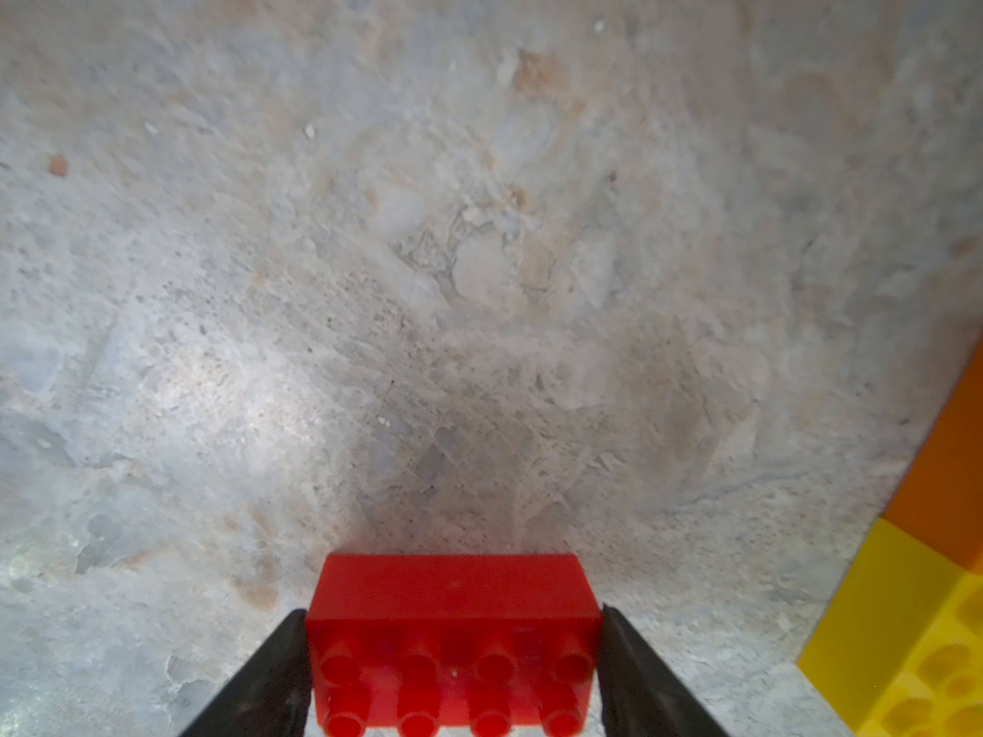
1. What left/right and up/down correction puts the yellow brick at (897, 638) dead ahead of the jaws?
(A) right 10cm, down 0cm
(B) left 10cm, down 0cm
(A) right 10cm, down 0cm
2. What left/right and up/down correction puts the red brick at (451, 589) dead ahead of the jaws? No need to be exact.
Left 0cm, up 1cm.
